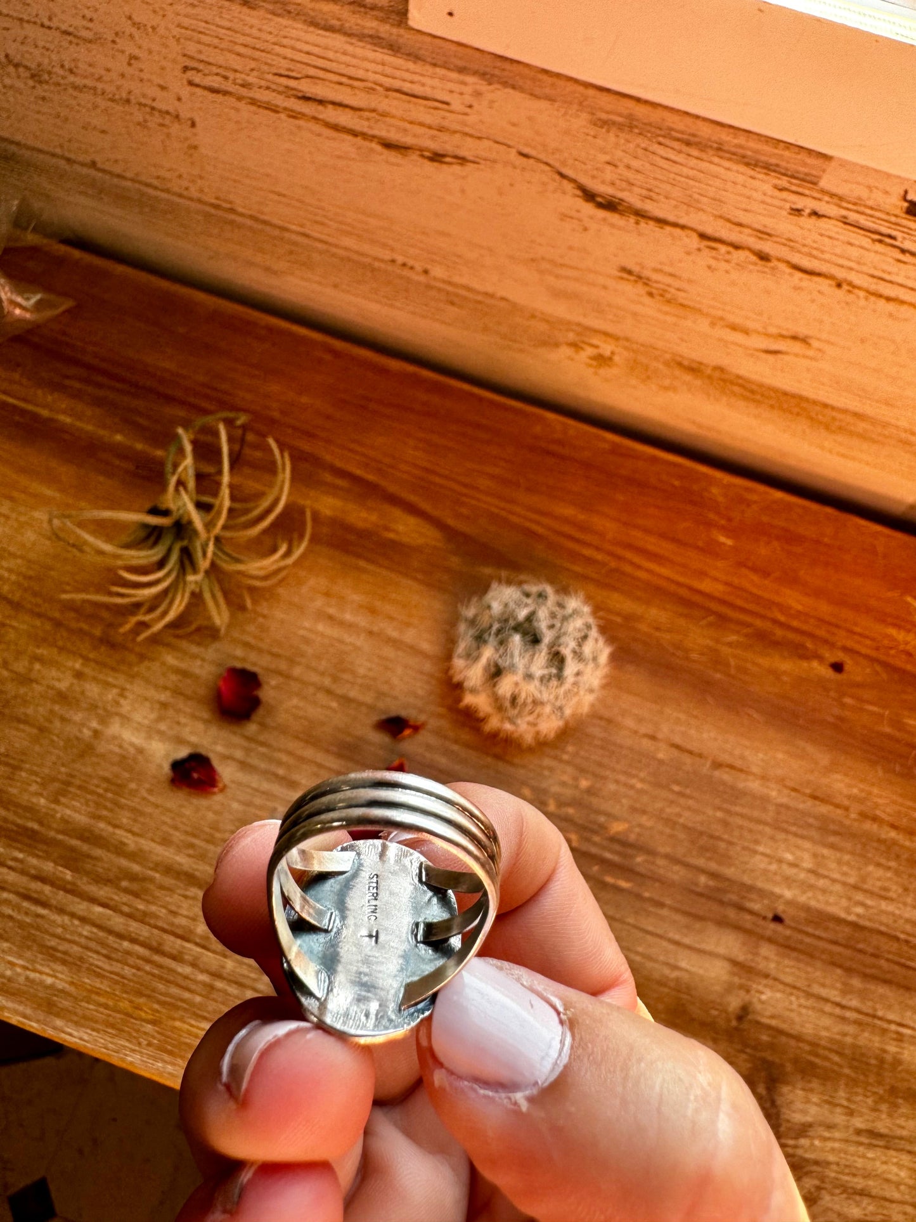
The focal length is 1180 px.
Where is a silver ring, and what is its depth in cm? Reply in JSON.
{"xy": [380, 898], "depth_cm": 11.8}
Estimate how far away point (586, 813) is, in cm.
15.7
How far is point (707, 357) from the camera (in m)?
0.170
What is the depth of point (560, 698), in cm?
15.8
